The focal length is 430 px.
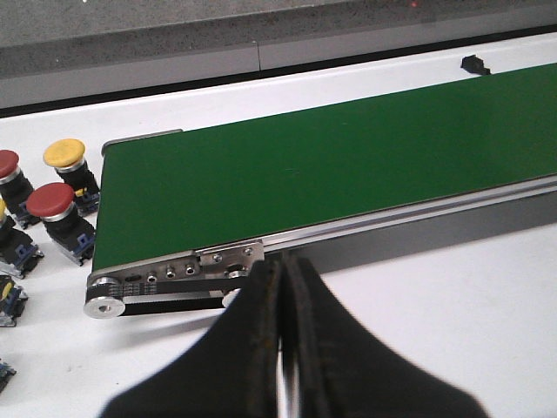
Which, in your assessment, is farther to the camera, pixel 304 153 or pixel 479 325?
pixel 304 153

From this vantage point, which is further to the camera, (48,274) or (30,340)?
(48,274)

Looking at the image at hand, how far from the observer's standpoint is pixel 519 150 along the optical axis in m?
0.379

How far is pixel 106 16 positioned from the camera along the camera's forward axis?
0.529 meters

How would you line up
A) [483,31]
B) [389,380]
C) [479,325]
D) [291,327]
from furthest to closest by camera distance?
[483,31]
[479,325]
[291,327]
[389,380]

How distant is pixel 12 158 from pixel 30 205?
0.074 metres

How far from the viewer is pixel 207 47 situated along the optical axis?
1.862 feet

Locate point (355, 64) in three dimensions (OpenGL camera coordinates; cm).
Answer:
(11.0, 18.1, -62.0)

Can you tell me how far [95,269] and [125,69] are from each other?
0.342m

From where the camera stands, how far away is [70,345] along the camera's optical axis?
35.3 cm

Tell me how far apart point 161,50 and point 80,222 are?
0.271 m

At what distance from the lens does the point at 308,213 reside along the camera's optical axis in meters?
0.344

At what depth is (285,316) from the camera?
11.1cm

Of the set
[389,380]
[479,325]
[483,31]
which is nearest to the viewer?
[389,380]

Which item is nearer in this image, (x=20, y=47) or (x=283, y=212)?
(x=283, y=212)

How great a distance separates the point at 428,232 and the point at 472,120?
0.399ft

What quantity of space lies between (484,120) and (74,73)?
496 millimetres

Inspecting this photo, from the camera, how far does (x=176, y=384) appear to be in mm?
62

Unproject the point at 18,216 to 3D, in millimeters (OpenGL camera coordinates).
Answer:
(-260, -27, -430)

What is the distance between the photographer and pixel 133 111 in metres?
0.576

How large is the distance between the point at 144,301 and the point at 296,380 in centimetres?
25.1

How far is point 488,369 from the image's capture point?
12.60 inches

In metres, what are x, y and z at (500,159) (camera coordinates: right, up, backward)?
(0.192, 0.026, -0.373)
